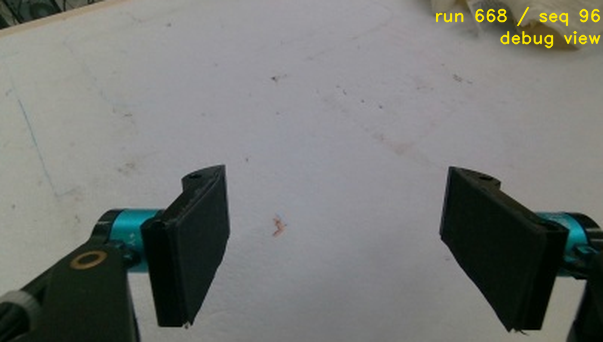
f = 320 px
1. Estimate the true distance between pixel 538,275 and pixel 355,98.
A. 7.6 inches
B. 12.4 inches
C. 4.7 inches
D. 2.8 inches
A
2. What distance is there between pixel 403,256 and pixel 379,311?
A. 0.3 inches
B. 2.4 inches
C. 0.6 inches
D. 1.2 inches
D
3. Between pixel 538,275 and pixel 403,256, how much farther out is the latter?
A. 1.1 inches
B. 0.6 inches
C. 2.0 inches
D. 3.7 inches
D
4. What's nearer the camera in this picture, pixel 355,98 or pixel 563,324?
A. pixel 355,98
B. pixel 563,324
B
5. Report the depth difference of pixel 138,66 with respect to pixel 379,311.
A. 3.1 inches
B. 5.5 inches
B
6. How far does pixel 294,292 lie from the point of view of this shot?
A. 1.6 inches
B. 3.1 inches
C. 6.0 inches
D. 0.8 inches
C
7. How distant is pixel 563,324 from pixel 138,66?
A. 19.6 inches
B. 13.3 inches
B
